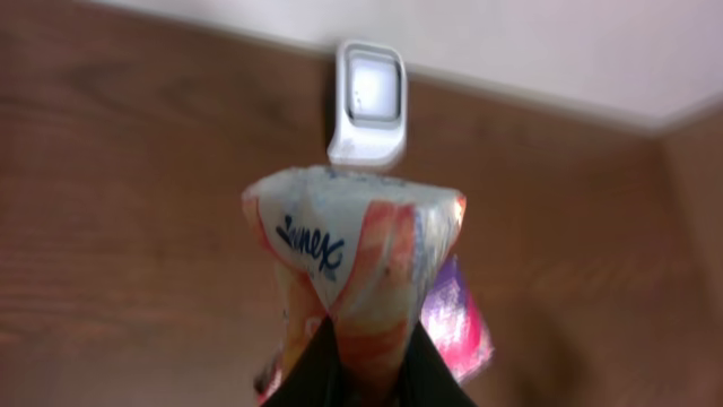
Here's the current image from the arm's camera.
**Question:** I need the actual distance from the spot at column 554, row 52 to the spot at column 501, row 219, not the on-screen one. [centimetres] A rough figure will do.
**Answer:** The distance is about 26 centimetres.

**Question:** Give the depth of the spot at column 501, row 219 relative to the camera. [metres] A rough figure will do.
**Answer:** 0.59 metres.

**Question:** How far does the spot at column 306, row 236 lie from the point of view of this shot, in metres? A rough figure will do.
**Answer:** It's 0.08 metres away.

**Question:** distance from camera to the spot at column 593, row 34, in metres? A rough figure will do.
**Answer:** Roughly 0.51 metres.

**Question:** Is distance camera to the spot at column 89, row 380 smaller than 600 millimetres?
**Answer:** Yes

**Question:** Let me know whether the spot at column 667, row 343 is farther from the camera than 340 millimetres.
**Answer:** Yes

